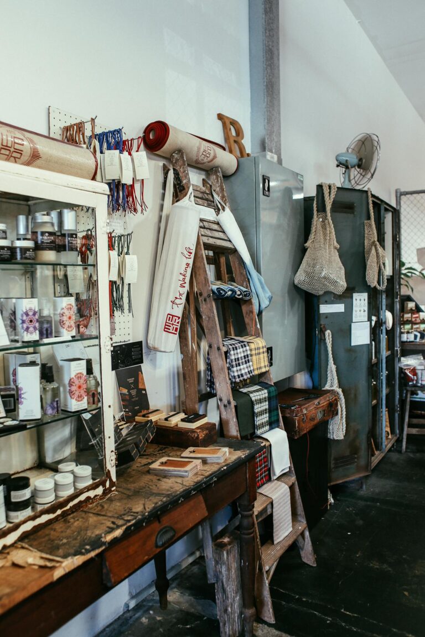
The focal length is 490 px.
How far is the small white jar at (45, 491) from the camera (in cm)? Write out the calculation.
Edges: (44, 477), (44, 505)
Physical size ≈ 7.7 cm
Size in the image = 505 - 477 = 28 px
Depth = focal length · physical size / size in the image = 490 · 7.7 / 28 = 134.8 cm
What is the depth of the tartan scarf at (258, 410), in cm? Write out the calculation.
Edges: (251, 386), (268, 431)
Physical size ≈ 24.0 cm
Size in the image = √((268 - 251)² + (431 - 386)²) = 48 px
Depth = focal length · physical size / size in the image = 490 · 24.0 / 48 = 245.0 cm
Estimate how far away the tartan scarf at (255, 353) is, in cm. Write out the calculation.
Edges: (247, 336), (265, 373)
Physical size ≈ 20.4 cm
Size in the image = √((265 - 247)² + (373 - 336)²) = 41 px
Depth = focal length · physical size / size in the image = 490 · 20.4 / 41 = 243.8 cm
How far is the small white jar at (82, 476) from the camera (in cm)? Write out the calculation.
Edges: (82, 465), (82, 488)
Physical size ≈ 7.2 cm
Size in the image = 488 - 465 = 23 px
Depth = focal length · physical size / size in the image = 490 · 7.2 / 23 = 153.4 cm
